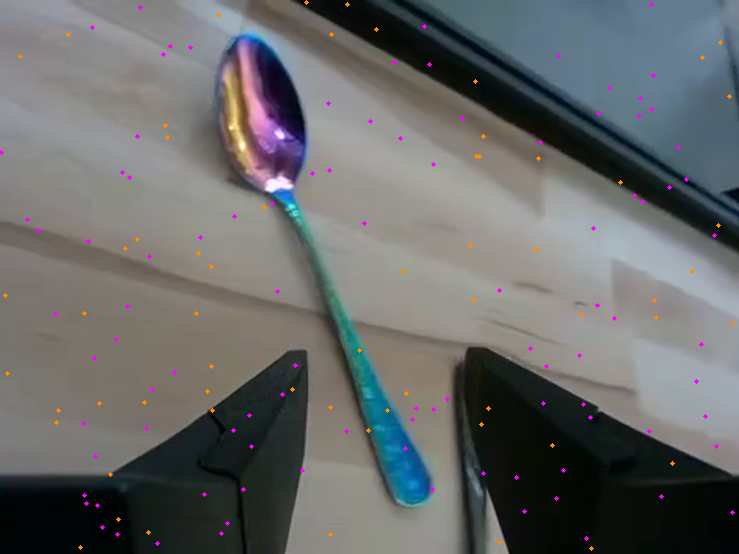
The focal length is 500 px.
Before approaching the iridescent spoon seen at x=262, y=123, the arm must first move 1.5 inches left and 1.9 inches up.
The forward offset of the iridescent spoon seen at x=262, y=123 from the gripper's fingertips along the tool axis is 3.4 inches.
